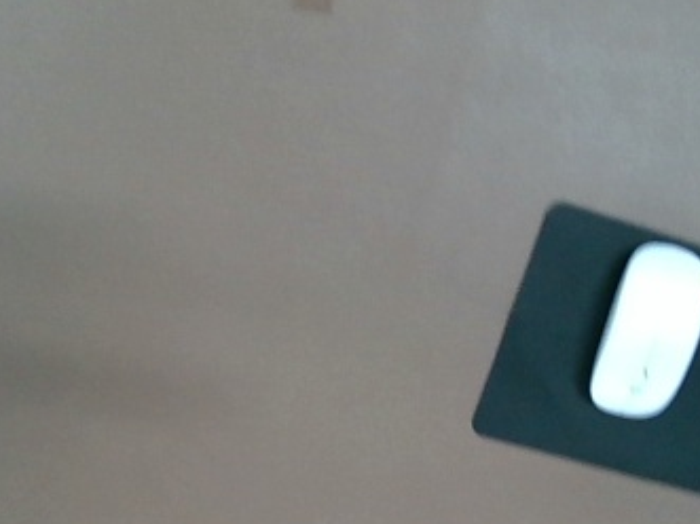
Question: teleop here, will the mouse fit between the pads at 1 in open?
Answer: no

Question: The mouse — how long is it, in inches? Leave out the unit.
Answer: 4.5

